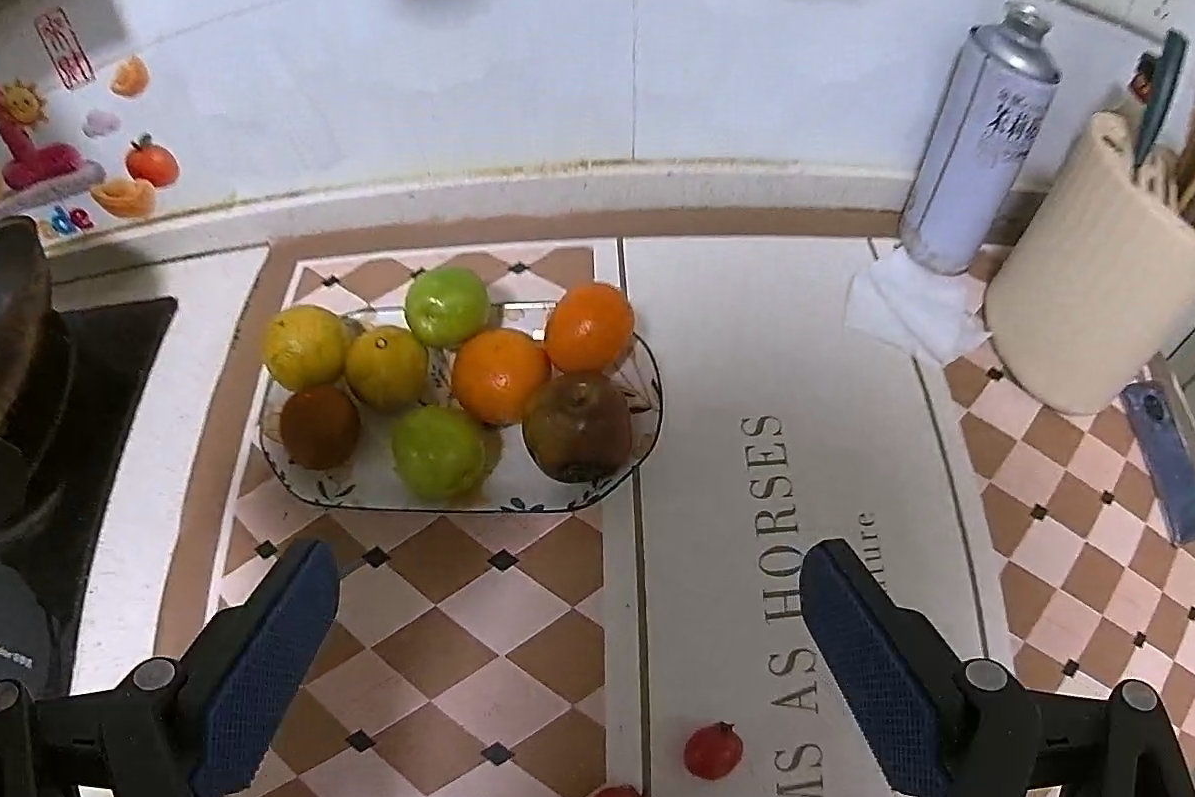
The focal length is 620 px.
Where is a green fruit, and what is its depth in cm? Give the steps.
Position in the image: (446, 306)
Edges: (406, 317), (487, 299)
Span in the image = sqrt((487 - 406)^2 + (317 - 299)^2) = 83 px
True span: about 5.5 cm
Depth = focal length * true span / span in the image = 620 * 5.5 / 83 = 41.1 cm
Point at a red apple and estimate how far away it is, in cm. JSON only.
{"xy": [712, 753], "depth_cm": 27.7}
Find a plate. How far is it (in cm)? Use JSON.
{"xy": [368, 482], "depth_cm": 39.3}
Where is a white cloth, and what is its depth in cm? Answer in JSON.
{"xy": [907, 306], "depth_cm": 44.1}
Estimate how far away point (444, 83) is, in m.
0.434
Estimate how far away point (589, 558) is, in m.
0.369
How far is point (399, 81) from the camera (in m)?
0.429
